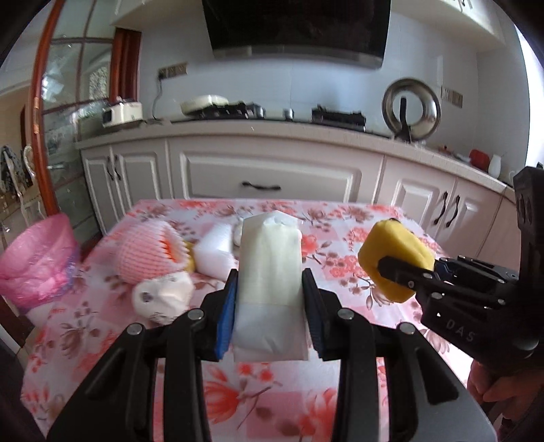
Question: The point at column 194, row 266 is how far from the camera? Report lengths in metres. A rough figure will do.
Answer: About 0.31 m.

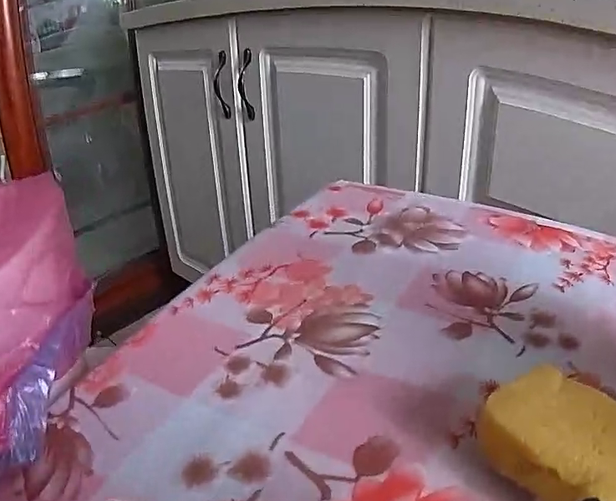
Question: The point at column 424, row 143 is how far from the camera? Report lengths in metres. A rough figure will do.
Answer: About 0.66 m.

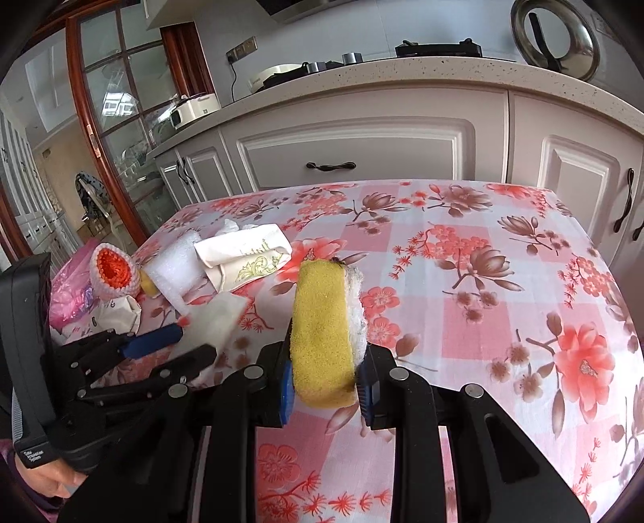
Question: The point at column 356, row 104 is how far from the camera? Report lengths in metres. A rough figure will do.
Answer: About 0.39 m.

